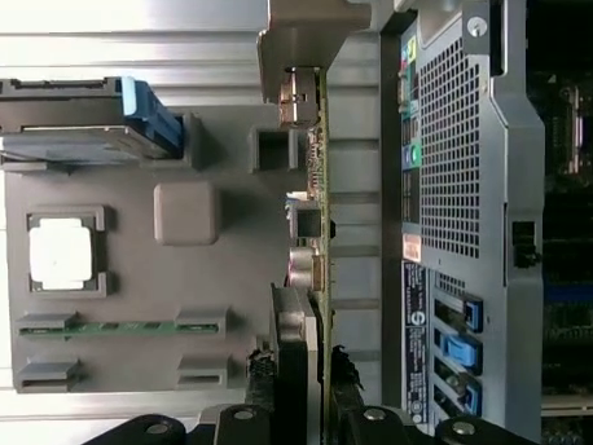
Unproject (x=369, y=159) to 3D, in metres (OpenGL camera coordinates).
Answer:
(0.054, 0.047, -0.384)

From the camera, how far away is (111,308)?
36.6 cm

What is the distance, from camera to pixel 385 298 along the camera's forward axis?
374mm

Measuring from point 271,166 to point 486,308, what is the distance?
176 millimetres

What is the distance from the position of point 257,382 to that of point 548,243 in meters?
0.309

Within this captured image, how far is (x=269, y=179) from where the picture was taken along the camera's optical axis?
0.376 meters

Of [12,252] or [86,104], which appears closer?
[86,104]

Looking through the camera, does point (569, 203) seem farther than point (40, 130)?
Yes

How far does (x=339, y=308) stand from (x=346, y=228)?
61mm

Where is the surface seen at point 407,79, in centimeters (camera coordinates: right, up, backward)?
(7.6, 9.8, -35.1)

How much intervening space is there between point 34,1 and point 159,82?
0.109 m

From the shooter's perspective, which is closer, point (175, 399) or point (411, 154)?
point (411, 154)

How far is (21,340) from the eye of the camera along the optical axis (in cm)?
36.0

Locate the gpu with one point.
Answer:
[312, 164]

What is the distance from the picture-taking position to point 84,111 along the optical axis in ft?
0.711

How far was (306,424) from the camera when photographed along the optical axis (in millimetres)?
135

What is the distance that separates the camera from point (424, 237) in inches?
12.83

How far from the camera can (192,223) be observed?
0.231 metres

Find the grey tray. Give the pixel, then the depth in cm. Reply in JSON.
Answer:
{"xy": [237, 320], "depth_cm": 37.7}
